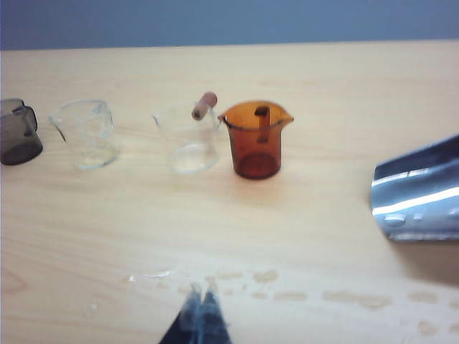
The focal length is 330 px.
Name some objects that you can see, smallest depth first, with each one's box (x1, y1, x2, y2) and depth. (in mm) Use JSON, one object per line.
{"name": "amber glass cup", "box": [219, 101, 293, 179], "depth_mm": 288}
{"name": "clear glass cup", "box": [153, 102, 219, 173], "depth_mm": 378}

